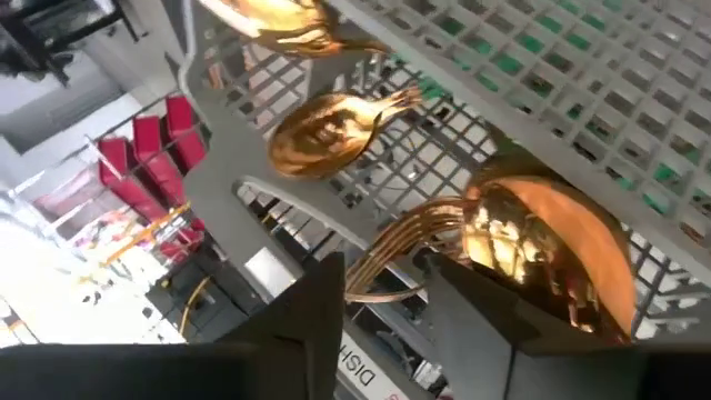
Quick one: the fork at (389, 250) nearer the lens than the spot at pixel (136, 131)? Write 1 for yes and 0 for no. 1
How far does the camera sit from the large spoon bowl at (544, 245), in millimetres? Looks like 89 mm.
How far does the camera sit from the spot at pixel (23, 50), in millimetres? Roughly 3052 mm from the viewpoint.
